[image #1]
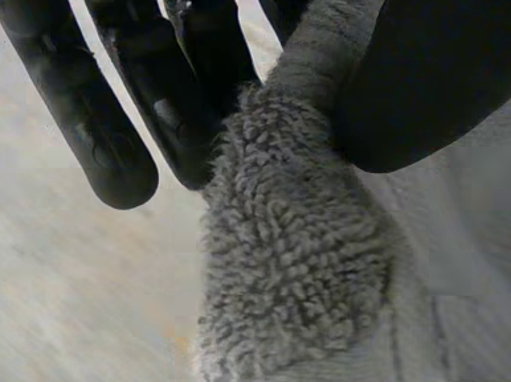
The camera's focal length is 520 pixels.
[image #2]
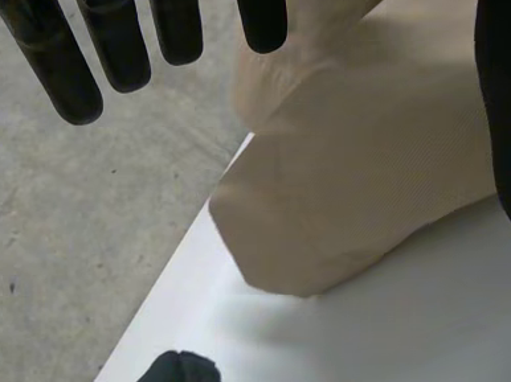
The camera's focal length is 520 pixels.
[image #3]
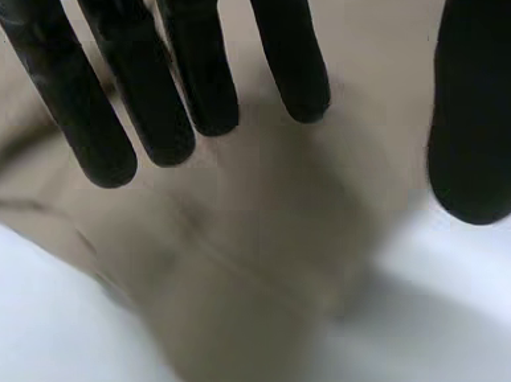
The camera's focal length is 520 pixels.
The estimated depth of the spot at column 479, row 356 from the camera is 17.7 centimetres.
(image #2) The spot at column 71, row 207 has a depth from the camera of 45.8 centimetres.
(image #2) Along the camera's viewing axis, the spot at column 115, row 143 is 48.3 centimetres out.
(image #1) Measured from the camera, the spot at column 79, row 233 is 67.5 centimetres away.
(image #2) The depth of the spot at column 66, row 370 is 43.3 centimetres.
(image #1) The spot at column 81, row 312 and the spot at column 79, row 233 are 10.4 centimetres apart.
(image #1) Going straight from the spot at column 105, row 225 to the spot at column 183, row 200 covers 11.1 centimetres.
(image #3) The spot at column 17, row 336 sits 23.1 centimetres from the camera.
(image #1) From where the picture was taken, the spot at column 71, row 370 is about 60.8 centimetres away.
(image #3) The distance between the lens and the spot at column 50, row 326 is 22.8 centimetres.
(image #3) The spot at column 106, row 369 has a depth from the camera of 20.5 centimetres.
